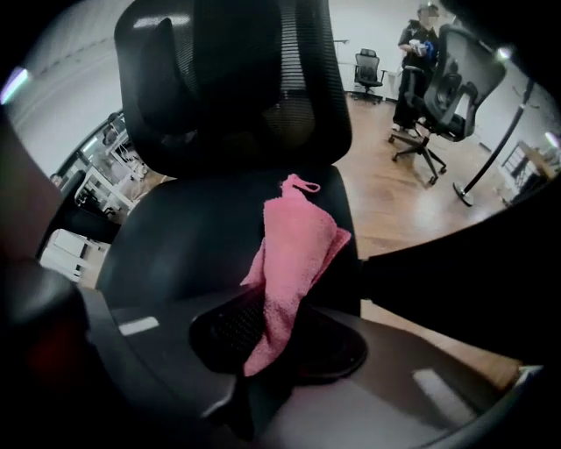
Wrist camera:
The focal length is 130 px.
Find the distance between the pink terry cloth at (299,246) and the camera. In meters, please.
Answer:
0.097 meters
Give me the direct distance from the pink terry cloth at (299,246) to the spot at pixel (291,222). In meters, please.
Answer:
0.020 meters
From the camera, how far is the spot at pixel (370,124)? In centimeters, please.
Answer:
131.5 centimeters
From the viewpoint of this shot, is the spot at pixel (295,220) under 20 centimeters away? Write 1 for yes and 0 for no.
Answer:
1
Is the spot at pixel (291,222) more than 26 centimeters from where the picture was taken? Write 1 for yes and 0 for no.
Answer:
0
